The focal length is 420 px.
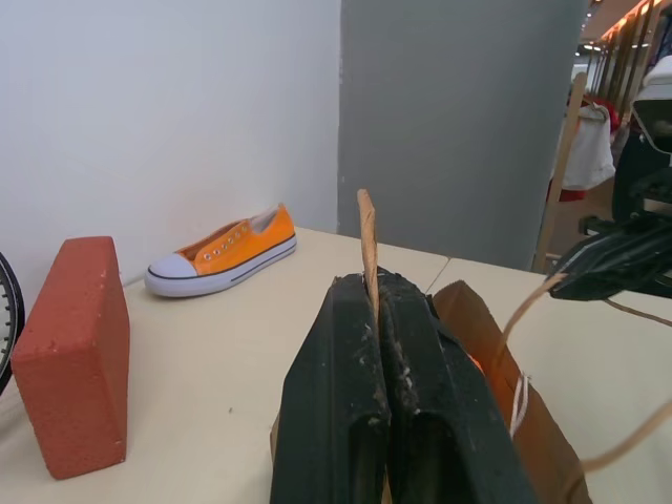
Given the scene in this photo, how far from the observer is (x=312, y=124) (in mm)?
909

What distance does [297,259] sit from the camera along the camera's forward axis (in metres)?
0.691

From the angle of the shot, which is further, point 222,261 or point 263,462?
point 222,261

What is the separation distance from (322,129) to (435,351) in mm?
936

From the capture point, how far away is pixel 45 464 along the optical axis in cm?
33.0

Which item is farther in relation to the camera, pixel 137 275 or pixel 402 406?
pixel 137 275

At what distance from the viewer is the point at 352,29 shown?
0.906 meters

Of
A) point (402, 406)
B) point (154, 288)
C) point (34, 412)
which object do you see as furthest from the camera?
point (154, 288)

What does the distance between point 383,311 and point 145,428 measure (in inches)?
14.45

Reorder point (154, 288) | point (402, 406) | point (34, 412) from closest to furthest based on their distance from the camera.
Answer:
1. point (402, 406)
2. point (34, 412)
3. point (154, 288)

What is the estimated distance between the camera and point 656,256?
0.629 feet

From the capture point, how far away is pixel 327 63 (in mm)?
908

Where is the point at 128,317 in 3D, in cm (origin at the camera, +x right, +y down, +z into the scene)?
(-25.1, 7.7, 51.0)

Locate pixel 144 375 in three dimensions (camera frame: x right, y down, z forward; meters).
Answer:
(-0.194, 0.124, 0.427)

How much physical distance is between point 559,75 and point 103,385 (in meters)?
0.985

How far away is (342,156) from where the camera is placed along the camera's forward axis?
3.351ft

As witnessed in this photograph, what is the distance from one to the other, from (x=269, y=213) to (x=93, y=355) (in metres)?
0.451

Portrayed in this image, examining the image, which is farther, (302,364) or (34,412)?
(34,412)

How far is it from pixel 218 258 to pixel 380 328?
552mm

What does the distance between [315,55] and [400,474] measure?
3.043 feet

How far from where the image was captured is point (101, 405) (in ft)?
0.998

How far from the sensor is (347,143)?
1.005m

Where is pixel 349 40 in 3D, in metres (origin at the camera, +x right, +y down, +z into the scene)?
(0.035, -0.477, 0.915)
